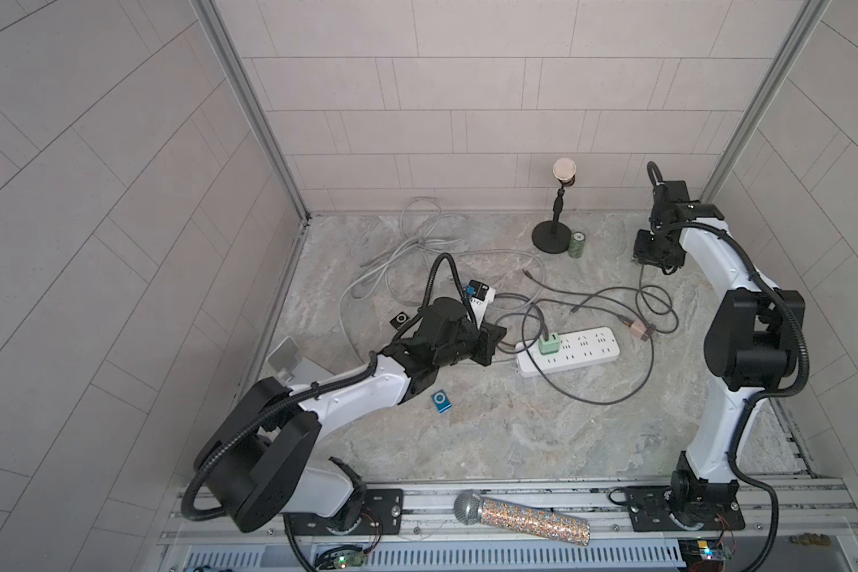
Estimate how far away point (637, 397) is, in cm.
87.3
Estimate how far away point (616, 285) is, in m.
1.05
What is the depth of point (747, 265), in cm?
57.0
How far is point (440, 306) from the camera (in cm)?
66.6
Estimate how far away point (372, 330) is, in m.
0.97
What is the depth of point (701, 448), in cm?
64.5
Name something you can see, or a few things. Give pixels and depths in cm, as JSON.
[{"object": "green charger plug", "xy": [549, 346], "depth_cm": 88.0}, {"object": "blue mp3 player", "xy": [441, 401], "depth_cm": 85.4}, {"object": "beige microphone on stand", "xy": [551, 237], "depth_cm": 113.8}, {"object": "glitter handheld microphone", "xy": [469, 508], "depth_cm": 70.1}, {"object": "green camouflage tape roll", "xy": [577, 240], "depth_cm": 106.7}]
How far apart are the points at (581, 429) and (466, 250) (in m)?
0.52
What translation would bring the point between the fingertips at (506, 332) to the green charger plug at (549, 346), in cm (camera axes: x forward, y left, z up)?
4.8, -9.3, -4.0
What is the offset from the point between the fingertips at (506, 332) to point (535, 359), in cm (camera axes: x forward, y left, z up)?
6.3, -6.5, -7.1
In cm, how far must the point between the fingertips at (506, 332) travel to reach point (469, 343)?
12.3
